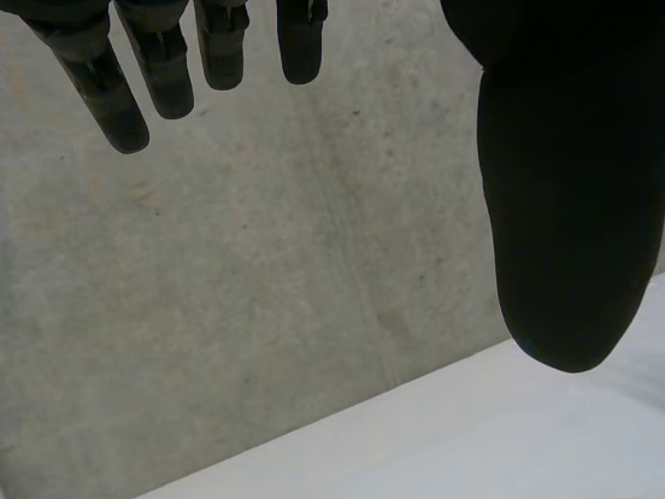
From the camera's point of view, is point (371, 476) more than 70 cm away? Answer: no
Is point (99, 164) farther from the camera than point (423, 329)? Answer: no
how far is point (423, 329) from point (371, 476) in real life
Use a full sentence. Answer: Measured point to point, point (371, 476) and point (423, 329) are 28.0 cm apart.
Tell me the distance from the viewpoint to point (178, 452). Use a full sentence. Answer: The distance between the lens and point (178, 452) is 67.9 cm.
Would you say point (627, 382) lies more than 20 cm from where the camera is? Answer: yes
